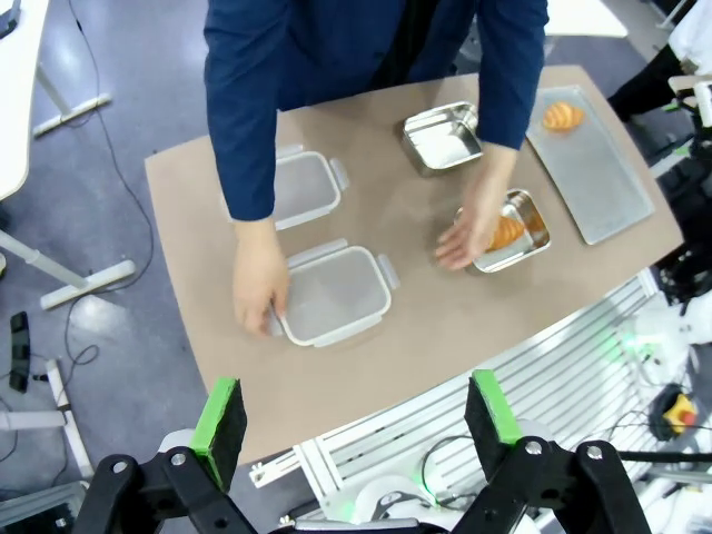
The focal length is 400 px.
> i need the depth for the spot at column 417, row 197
75.5 centimetres
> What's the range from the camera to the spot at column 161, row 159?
70.9 centimetres
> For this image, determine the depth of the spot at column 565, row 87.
91.5 centimetres
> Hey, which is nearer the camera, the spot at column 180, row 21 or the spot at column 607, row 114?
the spot at column 607, row 114
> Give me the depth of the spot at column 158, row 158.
70.9 centimetres
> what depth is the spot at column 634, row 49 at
250.4 centimetres
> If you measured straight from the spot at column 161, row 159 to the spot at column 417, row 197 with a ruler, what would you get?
50.7 centimetres
